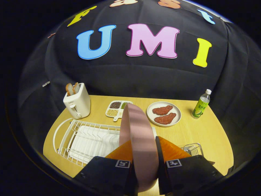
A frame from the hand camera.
Of pixel 75,116 and pixel 178,102, the camera is closer to pixel 75,116.
The pale wooden worktop at 203,130 and pixel 98,43 differ in depth, and the closer of them is the pale wooden worktop at 203,130.
Depth-wise, of pixel 118,152 and pixel 146,111, the nearer is pixel 118,152.
Relative to the camera, pixel 216,144 sits at a depth of 22.3 cm.
The z-distance from the camera to pixel 157,111 is 47.5 cm.
